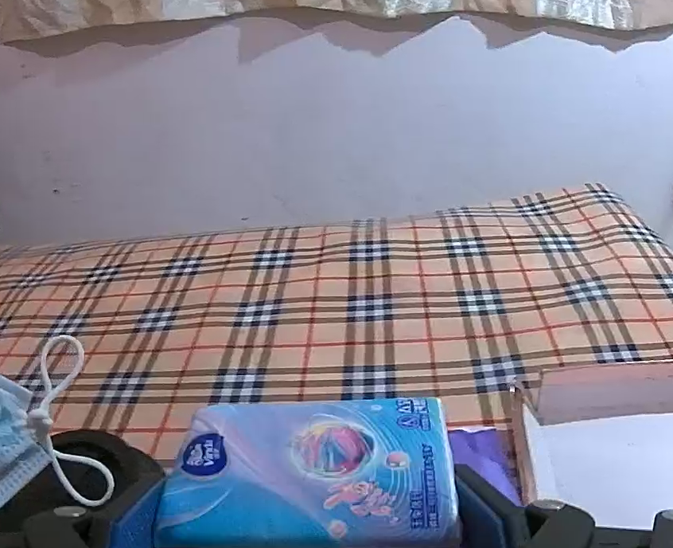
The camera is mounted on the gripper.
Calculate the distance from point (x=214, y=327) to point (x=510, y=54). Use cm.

76.7 centimetres.

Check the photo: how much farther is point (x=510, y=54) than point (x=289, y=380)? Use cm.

53.7 centimetres.

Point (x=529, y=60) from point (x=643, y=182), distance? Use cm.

33.5 centimetres.

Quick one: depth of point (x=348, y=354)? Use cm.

46.6 centimetres.

